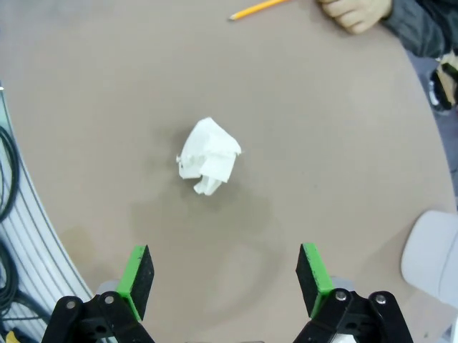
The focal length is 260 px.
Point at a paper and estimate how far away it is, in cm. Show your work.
Position in the image: (210, 151)
Edges: (188, 178), (228, 134)
Size in the image = √((228 − 188)² + (178 − 134)²) = 59 px
True size ≈ 6.2 cm
Depth = focal length × true size / size in the image = 260 × 6.2 / 59 = 27.3 cm
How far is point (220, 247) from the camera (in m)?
0.302
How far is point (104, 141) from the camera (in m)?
0.278
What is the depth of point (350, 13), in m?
0.282
